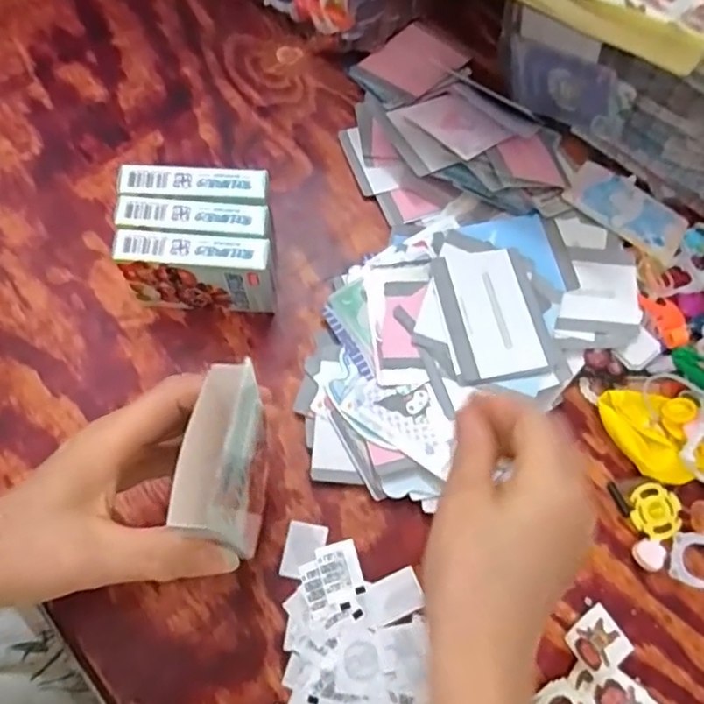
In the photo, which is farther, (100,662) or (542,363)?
(542,363)

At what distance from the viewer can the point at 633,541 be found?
38.6 cm

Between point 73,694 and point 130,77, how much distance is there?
0.451 metres

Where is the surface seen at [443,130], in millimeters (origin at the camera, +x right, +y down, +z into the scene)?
(65, -156, 450)

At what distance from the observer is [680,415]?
392mm

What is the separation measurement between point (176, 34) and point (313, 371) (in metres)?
0.327

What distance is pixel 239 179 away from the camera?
1.313 ft

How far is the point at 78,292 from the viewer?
0.439 m

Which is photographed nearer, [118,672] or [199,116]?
[118,672]

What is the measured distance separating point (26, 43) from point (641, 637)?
2.032ft

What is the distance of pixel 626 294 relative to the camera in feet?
1.406

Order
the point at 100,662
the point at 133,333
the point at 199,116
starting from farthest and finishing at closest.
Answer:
the point at 199,116 > the point at 133,333 > the point at 100,662

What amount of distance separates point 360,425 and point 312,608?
0.110m

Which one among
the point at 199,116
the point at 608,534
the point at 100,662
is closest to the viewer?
the point at 100,662

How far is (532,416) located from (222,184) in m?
0.235

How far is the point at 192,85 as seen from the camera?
511 millimetres

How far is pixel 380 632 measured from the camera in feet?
1.190

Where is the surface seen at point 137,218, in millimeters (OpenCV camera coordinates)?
(-131, -81, 387)

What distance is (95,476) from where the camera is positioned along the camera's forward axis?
0.274 meters

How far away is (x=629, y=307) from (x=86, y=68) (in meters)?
0.452

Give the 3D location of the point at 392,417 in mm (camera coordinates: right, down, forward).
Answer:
(25, 40, 394)

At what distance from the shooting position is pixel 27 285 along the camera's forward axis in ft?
1.434

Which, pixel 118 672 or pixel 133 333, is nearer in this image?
pixel 118 672
